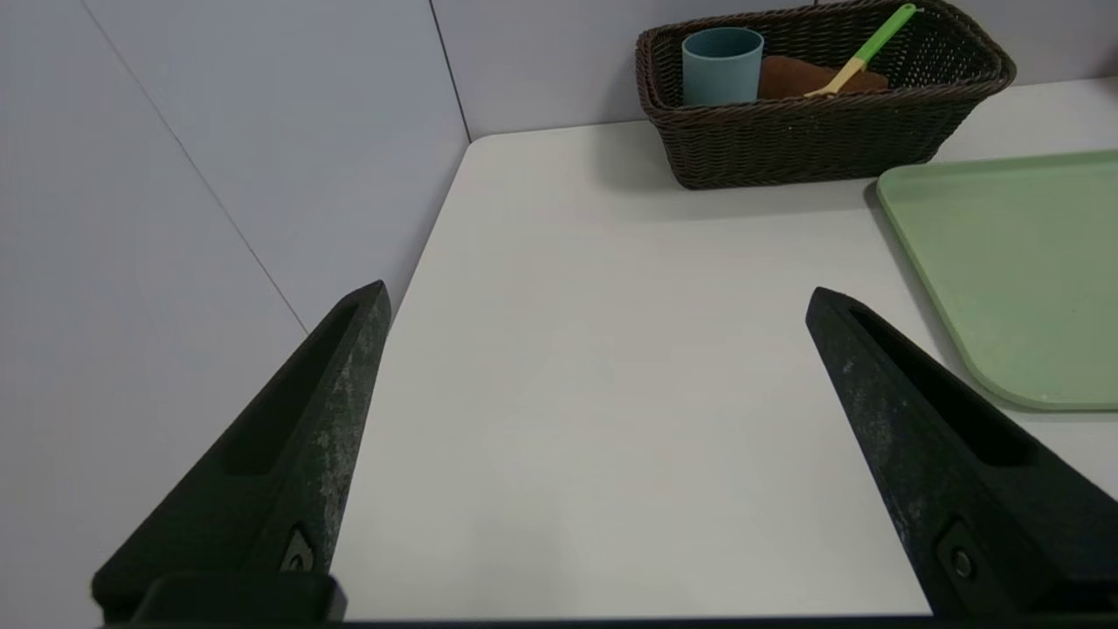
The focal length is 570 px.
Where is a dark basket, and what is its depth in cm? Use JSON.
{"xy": [786, 141], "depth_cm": 48.9}
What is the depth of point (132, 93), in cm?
28.0
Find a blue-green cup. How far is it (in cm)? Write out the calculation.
Pixel: (720, 84)
Edge pixels: (682, 66), (760, 66)
Span in pixels = 760 - 682 = 78 px
True span ≈ 6.7 cm
Distance from the camera = focal length · true span / span in pixels = 570 · 6.7 / 78 = 49.0 cm
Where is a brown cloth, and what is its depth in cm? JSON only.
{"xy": [793, 77], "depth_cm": 53.1}
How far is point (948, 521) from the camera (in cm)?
7.8
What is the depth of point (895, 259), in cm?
44.5
